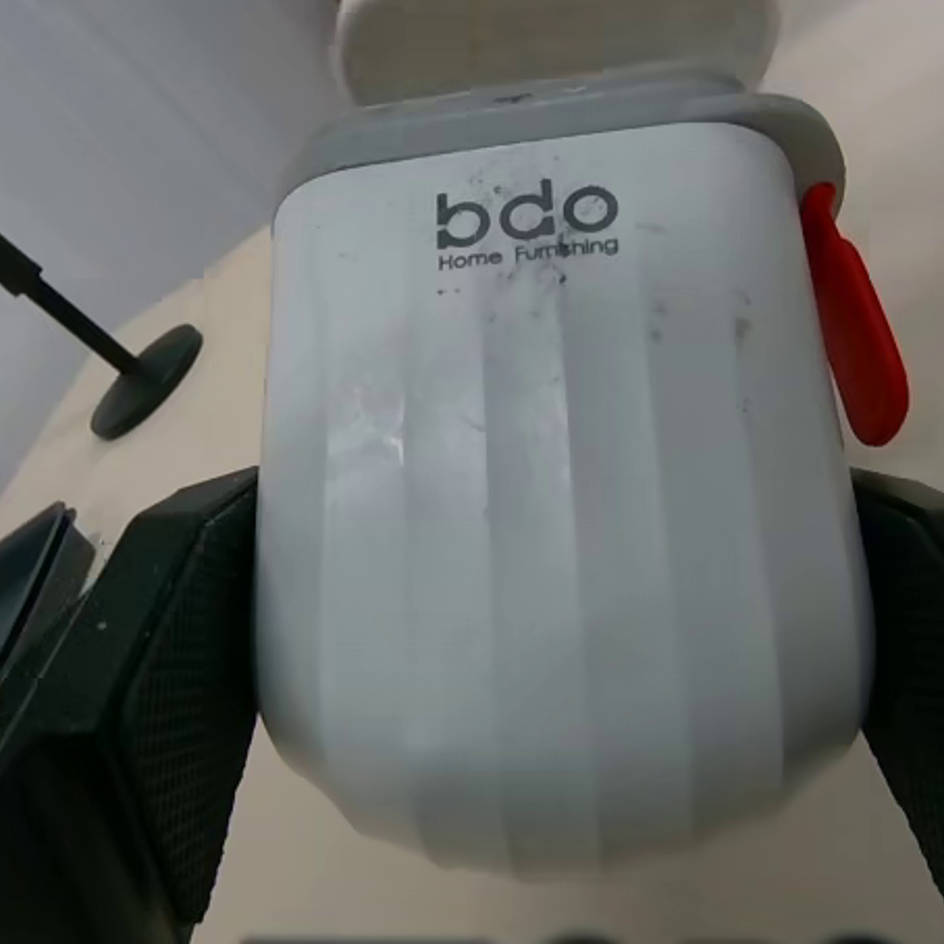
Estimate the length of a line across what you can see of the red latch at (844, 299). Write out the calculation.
Actual size ≈ 3.2 cm
Endpoints: (809, 192), (891, 438)
Apparent size = √((891 - 809)² + (438 - 192)²) = 259 px
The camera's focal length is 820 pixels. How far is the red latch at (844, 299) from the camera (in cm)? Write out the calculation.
Depth = focal length × actual size / apparent size = 820 × 3.2 / 259 = 10.1 cm
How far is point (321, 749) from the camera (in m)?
0.071
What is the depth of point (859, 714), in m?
0.071
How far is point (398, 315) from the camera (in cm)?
8.0
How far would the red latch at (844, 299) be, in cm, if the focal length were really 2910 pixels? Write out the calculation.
Depth = focal length × actual size / apparent size = 2910 × 3.2 / 259 = 36.0 cm
